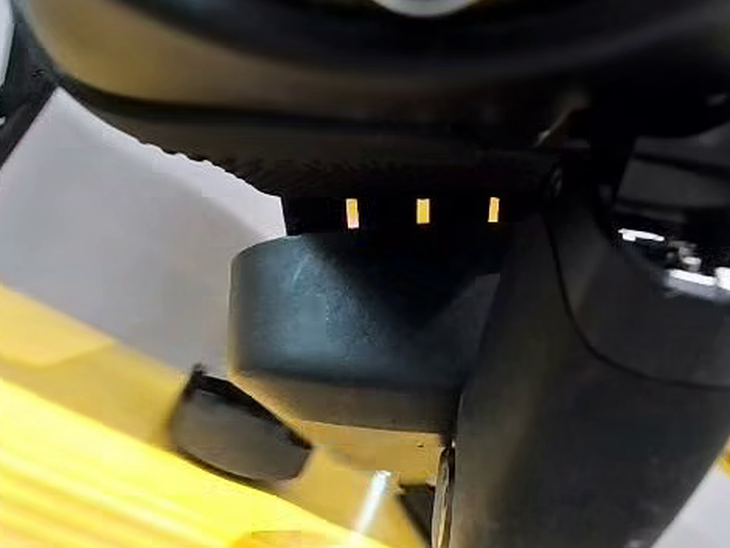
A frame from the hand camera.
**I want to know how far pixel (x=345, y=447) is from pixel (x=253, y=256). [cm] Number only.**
5.5

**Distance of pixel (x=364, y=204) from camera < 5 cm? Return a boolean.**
False

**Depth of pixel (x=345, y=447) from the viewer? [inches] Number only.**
4.7

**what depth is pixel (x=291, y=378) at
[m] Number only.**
0.100

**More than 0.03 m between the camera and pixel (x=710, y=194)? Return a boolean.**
True

